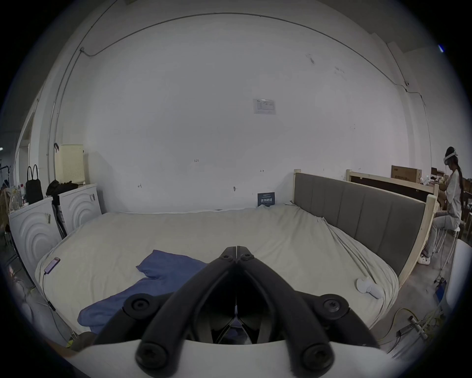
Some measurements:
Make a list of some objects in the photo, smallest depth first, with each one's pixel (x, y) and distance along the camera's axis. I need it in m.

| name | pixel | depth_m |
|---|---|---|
| blue cloth | [166, 273] | 0.465 |
| dark blue sign | [267, 199] | 1.380 |

